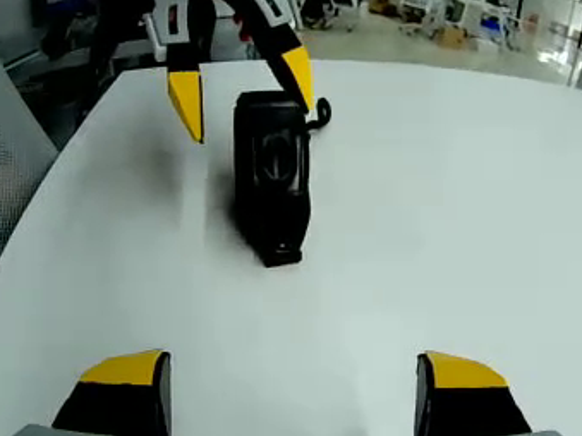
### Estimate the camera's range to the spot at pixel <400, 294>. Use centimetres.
about 21.2 centimetres

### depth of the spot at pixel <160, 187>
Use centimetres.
about 27.8 centimetres

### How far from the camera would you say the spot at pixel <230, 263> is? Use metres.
about 0.224 metres

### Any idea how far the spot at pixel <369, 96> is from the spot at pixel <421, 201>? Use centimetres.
about 21.4 centimetres

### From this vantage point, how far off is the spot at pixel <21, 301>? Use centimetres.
about 18.1 centimetres

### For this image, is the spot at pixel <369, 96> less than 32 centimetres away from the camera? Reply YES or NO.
NO

